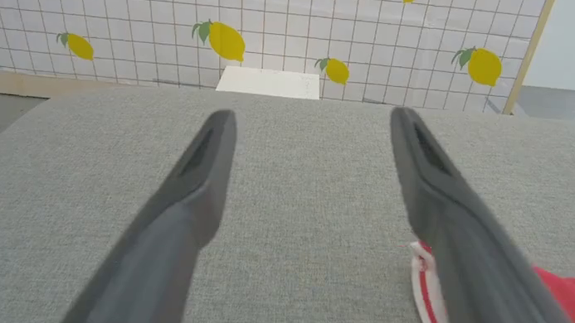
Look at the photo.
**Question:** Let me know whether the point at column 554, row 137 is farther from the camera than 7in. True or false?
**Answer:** True.

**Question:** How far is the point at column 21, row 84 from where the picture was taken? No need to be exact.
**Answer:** 100cm.

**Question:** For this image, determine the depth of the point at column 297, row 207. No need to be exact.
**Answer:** 29cm.

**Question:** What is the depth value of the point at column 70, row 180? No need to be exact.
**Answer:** 31cm.

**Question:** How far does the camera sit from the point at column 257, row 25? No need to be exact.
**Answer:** 86cm.

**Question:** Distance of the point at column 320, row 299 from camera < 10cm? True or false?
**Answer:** False.

